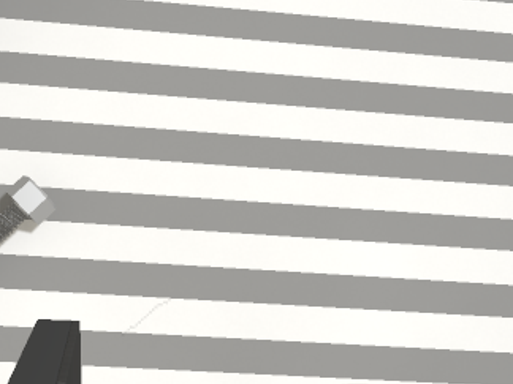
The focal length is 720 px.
Counting only the direction the gripper points, the spot at (263, 334) is ahead of the jaw tips by 1.7 inches.
Getting the TCP in line with the spot at (455, 37) takes 1.9 inches right and 1.8 inches up.
For the fingertips to be even with the spot at (455, 37), the arm must advance 3.2 inches.
